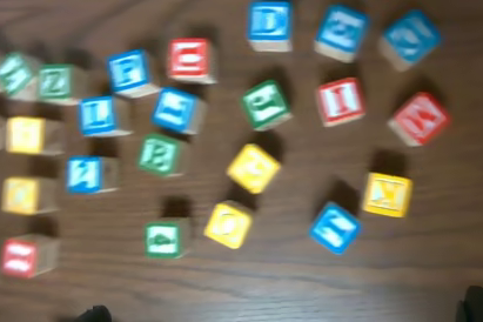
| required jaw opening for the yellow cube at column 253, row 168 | 0.033 meters |
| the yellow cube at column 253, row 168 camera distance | 0.306 meters |
